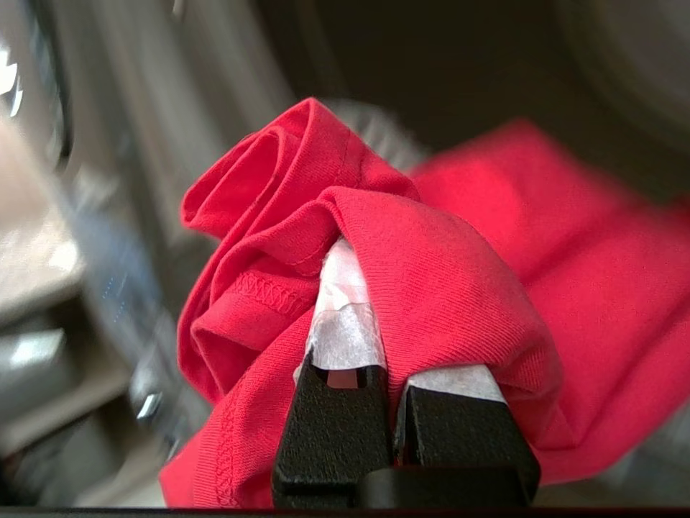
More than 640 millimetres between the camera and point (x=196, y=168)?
No.
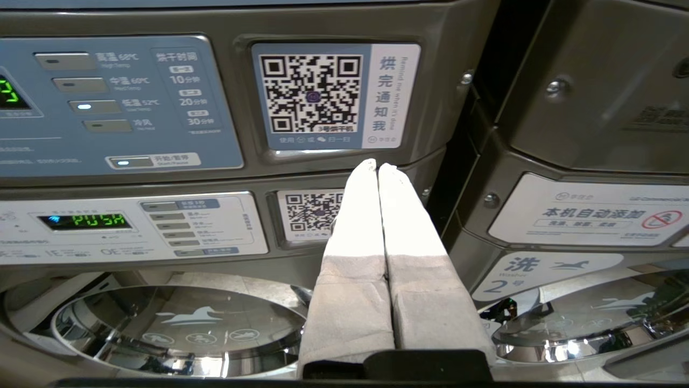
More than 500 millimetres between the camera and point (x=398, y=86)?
No.
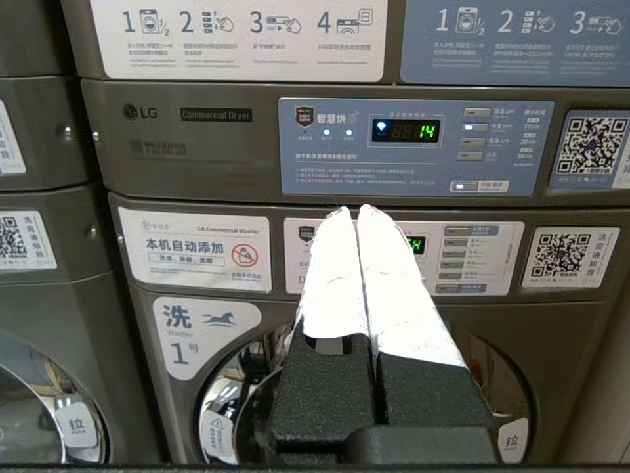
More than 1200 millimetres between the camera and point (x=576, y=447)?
No.
